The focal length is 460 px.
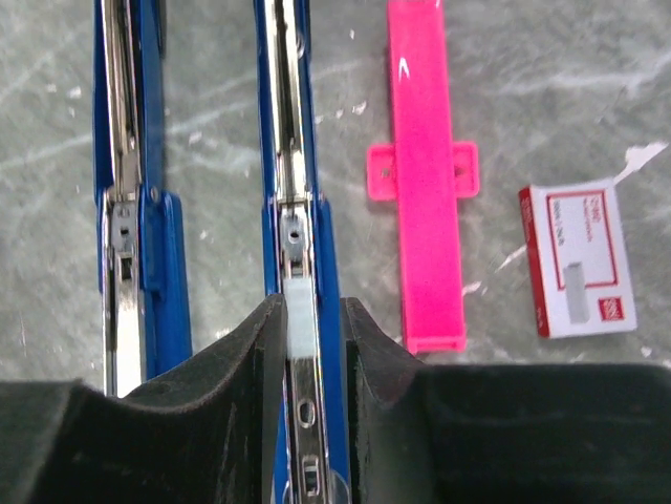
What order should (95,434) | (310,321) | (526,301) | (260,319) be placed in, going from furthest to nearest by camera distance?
(526,301)
(310,321)
(260,319)
(95,434)

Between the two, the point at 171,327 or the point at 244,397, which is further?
the point at 171,327

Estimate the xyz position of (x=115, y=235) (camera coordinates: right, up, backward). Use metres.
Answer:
(-0.093, 0.007, -0.191)

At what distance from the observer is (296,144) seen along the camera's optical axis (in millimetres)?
195

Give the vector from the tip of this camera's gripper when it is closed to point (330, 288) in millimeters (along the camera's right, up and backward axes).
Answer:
(5, 3, -46)

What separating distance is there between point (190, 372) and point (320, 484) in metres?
0.115

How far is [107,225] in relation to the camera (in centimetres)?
19.1

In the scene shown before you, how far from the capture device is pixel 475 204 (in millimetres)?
215

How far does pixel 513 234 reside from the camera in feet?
0.700

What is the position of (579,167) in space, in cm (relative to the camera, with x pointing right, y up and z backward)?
(11.6, 4.0, -21.7)

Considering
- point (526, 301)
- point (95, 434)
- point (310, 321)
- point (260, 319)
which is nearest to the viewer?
point (95, 434)

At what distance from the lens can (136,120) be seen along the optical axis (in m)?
0.202

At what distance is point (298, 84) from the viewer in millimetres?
198

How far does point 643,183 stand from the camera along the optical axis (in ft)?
0.706

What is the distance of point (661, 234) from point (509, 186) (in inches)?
2.90

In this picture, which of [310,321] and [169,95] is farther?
[169,95]

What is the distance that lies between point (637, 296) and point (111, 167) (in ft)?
0.800

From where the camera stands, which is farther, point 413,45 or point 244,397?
point 413,45

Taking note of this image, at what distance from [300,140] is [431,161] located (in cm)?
5.8

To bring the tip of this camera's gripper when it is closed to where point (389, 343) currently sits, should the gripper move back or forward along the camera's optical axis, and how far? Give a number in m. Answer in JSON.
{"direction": "back", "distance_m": 0.049}

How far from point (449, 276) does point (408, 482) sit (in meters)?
0.159

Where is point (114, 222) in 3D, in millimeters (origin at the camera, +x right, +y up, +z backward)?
(-94, 13, -192)

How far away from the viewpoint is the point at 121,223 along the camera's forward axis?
19.2 centimetres

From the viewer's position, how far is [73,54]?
0.753 ft

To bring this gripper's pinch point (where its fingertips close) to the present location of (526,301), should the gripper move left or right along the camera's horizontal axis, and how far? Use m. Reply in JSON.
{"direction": "right", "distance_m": 0.095}

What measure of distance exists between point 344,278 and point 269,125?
7.6 cm

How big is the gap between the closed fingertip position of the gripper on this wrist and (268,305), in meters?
0.019
